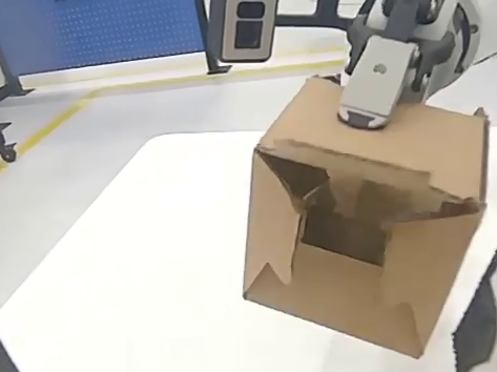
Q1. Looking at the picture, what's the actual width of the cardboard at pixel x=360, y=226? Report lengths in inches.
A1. 3.1 in

